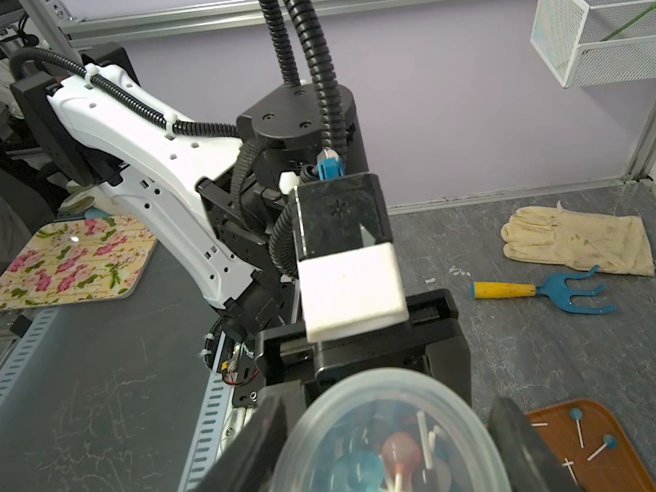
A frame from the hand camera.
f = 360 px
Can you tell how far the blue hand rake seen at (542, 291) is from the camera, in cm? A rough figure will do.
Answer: roughly 56 centimetres
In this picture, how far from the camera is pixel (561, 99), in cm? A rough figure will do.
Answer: roughly 60 centimetres
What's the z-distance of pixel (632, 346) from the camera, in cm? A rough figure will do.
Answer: roughly 49 centimetres
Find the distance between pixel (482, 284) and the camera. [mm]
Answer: roughly 586 millimetres
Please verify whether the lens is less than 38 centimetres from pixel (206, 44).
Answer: nope
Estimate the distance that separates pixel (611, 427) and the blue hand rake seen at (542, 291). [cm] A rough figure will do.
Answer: roughly 20 centimetres
